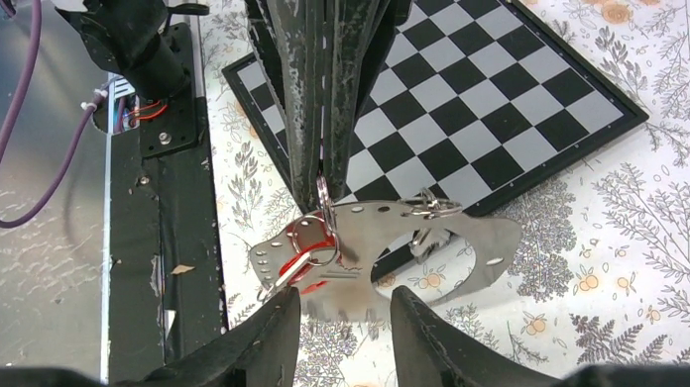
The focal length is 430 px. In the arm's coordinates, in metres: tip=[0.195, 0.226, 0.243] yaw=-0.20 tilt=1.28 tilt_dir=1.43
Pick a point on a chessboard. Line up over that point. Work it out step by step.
Chessboard: at (493, 108)
Going straight down, the gripper lands at: (396, 370)
Error right in the image ≈ 0.106 m
Error up in the image ≈ 0.242 m
Image right, in the arm's axes = (cos(yaw), sin(yaw)) = (cos(-0.20), sin(-0.20)) = (0.980, -0.199)
Image up, in the arm's axes = (-sin(yaw), cos(yaw)) = (0.199, 0.980)
Move = error right × image right + error up × image up = 0.106 × (0.980, -0.199) + 0.242 × (0.199, 0.980) = (0.152, 0.216) m
New position = tip + move = (0.195, 0.226) + (0.152, 0.216) = (0.347, 0.442) m
Distance to move = √(0.152² + 0.216²) = 0.264 m
Lined up before the move (within 0.02 m)? 0.264 ≥ 0.02, so no
